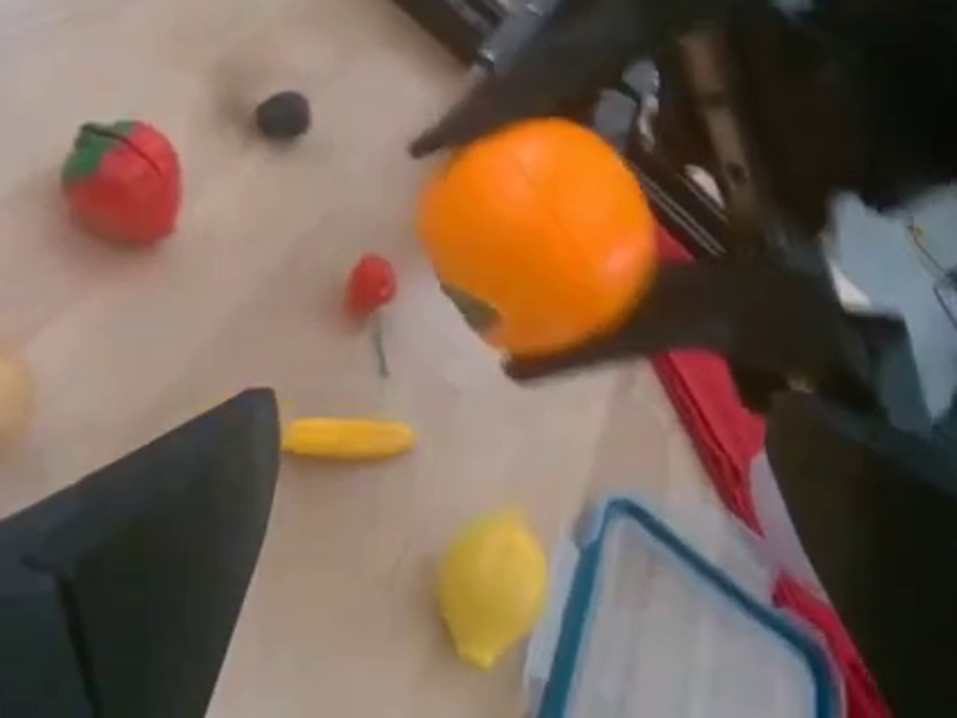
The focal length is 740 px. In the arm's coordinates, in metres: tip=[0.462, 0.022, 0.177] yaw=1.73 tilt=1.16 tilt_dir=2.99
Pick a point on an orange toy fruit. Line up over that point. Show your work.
Orange toy fruit: at (538, 240)
Going straight down, the gripper lands at: (121, 685)
Gap right in the image ≈ 0.014 m
Gap up in the image ≈ 0.052 m
Image right, in the arm's axes = (cos(yaw), sin(yaw)) = (cos(1.73), sin(1.73)) = (-0.159, 0.987)
Image up, in the arm's axes = (-sin(yaw), cos(yaw)) = (-0.987, -0.159)
Move = gap right × image right + gap up × image up = 0.014 × (-0.159, 0.987) + 0.052 × (-0.987, -0.159) = (-0.054, 0.006) m
New position = tip + move = (0.462, 0.022) + (-0.054, 0.006) = (0.408, 0.028) m
Distance to move = √((-0.054)² + 0.006²) = 0.054 m
Lined up before the move (within 0.02 m)? 0.054 ≥ 0.02, so no
